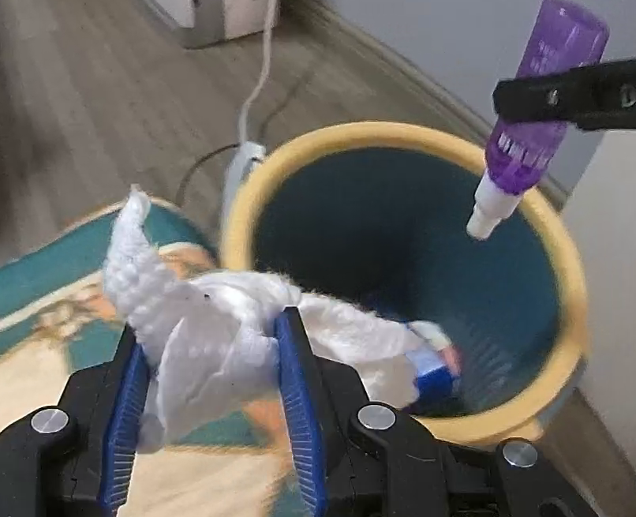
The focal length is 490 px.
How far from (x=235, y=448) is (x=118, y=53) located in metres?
0.927

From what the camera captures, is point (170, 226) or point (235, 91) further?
point (235, 91)

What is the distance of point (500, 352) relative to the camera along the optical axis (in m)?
0.408

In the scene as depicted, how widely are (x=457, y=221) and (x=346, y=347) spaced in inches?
12.68

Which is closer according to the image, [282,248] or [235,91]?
[282,248]

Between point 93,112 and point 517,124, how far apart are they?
0.790 metres

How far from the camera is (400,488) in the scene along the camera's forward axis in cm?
6.6

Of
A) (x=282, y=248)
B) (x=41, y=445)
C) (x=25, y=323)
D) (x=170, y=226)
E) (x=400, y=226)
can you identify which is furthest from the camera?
(x=400, y=226)

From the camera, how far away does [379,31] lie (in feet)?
2.797

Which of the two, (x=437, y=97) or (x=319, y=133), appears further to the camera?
(x=437, y=97)

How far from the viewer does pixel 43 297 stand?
11.25 inches

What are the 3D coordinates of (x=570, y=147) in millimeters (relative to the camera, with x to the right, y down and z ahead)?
(375, -146, 630)

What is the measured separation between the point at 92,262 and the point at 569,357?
12.82 inches

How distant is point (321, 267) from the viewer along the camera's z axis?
1.605ft

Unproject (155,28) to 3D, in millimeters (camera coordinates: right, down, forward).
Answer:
(-360, -530, 982)

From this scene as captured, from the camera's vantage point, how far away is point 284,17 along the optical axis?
1036 mm

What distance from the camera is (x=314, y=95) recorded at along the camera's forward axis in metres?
0.863

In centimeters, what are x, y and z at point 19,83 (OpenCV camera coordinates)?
(-60.7, -35.9, 81.8)

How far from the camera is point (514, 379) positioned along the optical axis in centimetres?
33.3

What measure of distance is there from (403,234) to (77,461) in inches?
16.72

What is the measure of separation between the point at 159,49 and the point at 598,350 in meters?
0.965

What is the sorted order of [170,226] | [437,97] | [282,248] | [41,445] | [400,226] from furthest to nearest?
[437,97] → [400,226] → [282,248] → [170,226] → [41,445]

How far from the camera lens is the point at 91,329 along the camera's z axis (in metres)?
0.283
